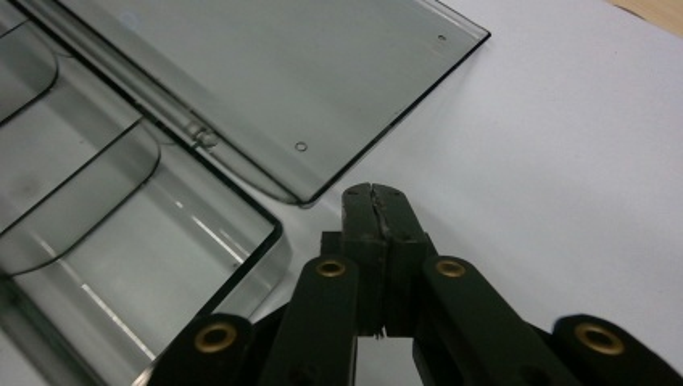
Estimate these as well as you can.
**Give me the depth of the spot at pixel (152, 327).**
Approximately 11.0 centimetres.

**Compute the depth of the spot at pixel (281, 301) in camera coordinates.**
Depth: 11.5 centimetres.

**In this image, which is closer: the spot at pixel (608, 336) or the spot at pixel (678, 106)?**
The spot at pixel (608, 336), it seems.

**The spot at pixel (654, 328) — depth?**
11.6 centimetres or so.

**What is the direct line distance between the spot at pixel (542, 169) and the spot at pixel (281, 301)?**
10.9 centimetres or so.

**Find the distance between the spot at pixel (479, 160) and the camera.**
About 13.5 centimetres from the camera.

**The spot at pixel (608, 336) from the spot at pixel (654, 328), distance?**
About 9.1 centimetres, straight-line.

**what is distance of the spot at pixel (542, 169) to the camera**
Roughly 13.4 centimetres.

